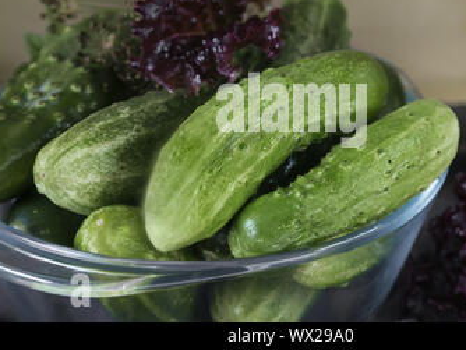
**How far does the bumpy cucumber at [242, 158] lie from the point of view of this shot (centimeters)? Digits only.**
43.8

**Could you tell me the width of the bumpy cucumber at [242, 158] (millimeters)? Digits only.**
35

